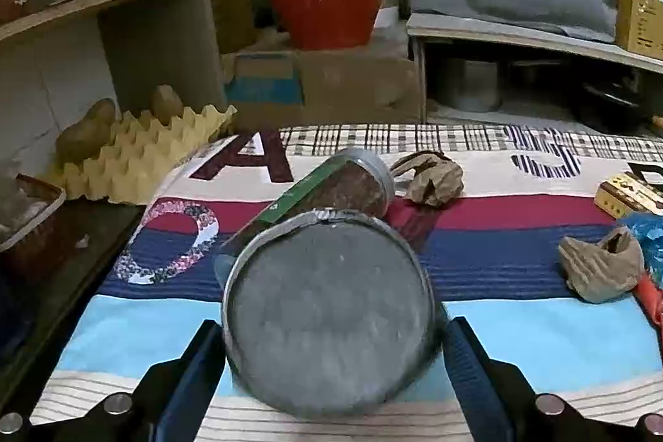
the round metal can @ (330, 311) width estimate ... 5.9 cm
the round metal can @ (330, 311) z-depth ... 10.2 cm
